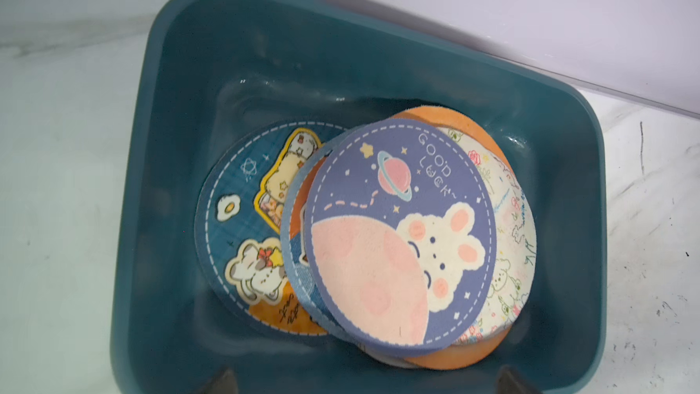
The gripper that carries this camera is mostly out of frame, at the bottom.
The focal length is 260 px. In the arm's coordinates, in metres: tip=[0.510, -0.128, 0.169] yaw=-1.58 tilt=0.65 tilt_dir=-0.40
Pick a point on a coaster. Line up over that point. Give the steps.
Coaster: pixel (401, 227)
Going straight down, the gripper lands at: (328, 317)
Gap right in the picture ≈ 0.052 m
Gap up in the picture ≈ 0.067 m
Picture right, in the arm's axes = (cos(yaw), sin(yaw)) = (cos(-1.58), sin(-1.58)) = (-0.009, -1.000)
Picture up, in the arm's axes = (-sin(yaw), cos(yaw)) = (1.000, -0.009)
Move = gap right · picture right + gap up · picture up = 0.052 · (-0.009, -1.000) + 0.067 · (1.000, -0.009) = (0.067, -0.053) m
Target = tip + move = (0.510, -0.128) + (0.067, -0.053) = (0.577, -0.181) m
Length of the move = √(0.067² + (-0.053)²) = 0.085 m
Lined up before moving (within 0.02 m)? 0.085 ≥ 0.02, so no
